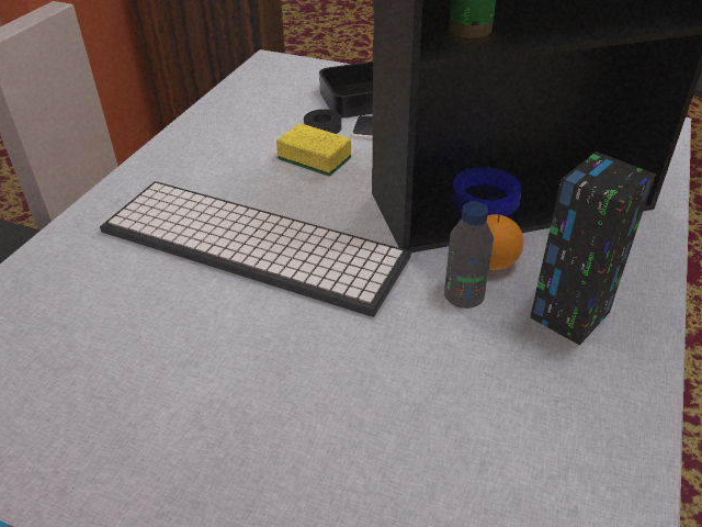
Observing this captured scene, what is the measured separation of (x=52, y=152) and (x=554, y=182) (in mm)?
1371

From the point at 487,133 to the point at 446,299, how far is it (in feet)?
1.024

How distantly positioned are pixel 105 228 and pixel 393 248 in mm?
418

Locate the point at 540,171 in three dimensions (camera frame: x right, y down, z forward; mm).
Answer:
(305, -148, 1084)

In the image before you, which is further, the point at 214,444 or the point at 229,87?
the point at 229,87

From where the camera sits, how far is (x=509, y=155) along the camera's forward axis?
1.081 m

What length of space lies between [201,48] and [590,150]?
1.429 m

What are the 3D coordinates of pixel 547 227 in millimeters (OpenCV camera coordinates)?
(288, -52, 985)

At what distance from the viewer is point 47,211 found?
185.9cm

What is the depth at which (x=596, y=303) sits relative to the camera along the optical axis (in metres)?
0.777

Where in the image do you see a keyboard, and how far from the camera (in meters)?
(262, 246), 0.936 meters

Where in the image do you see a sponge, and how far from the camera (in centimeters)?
(314, 148), 109.3 centimeters

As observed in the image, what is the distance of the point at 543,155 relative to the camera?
1.098 meters

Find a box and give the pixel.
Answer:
(589, 244)

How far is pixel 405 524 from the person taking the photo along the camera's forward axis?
641mm

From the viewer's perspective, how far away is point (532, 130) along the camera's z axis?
41.75 inches

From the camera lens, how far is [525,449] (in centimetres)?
70.1

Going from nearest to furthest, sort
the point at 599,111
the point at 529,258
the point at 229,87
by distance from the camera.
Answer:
the point at 529,258 → the point at 599,111 → the point at 229,87

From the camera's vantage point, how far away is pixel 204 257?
3.034 ft
